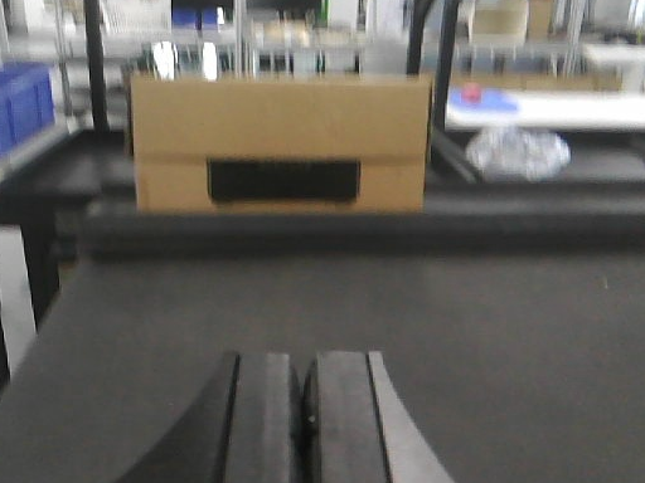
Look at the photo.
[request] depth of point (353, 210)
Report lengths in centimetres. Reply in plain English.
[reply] From where the picture was taken, point (353, 210) is about 102.3 cm away.
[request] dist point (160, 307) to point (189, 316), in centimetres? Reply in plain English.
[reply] The distance of point (160, 307) from point (189, 316) is about 4.8 cm.
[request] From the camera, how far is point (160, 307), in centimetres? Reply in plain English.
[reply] The camera sees point (160, 307) at a depth of 83.8 cm.
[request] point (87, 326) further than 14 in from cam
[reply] yep
